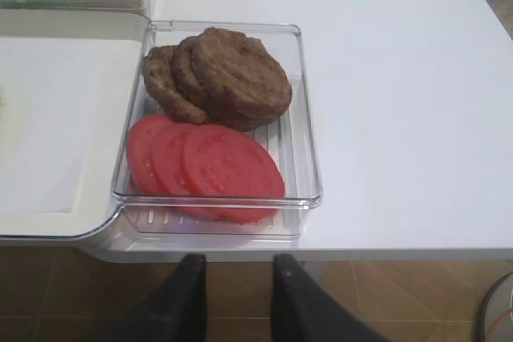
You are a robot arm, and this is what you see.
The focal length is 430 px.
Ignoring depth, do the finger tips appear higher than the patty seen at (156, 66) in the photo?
no
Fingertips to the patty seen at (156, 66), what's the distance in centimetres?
24.9
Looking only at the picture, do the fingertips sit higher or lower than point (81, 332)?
higher
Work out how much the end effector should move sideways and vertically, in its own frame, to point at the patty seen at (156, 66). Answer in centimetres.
left 6.3; up 4.0
